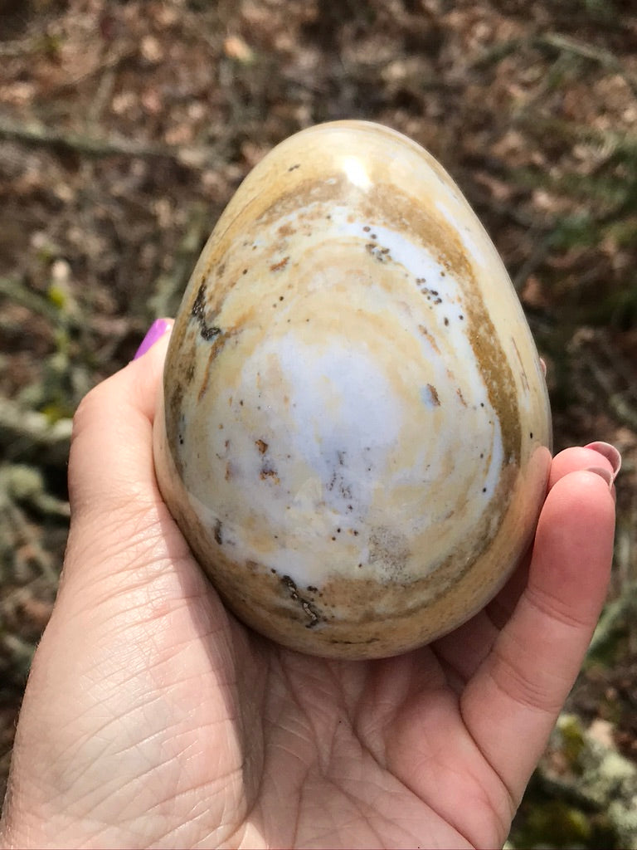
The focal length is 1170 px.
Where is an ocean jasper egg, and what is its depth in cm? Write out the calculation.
Position in the image: (354, 401)
Edge pixels: (342, 125), (362, 657)
Span in pixels = √((362 − 342)² + (657 − 125)²) = 532 px
Physical span ≈ 9.2 cm
Depth = focal length × physical span ÷ span in pixels = 1170 × 9.2 ÷ 532 = 20.2 cm
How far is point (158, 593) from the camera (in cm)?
21.9
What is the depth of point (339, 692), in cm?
23.9
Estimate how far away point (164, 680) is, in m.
0.212
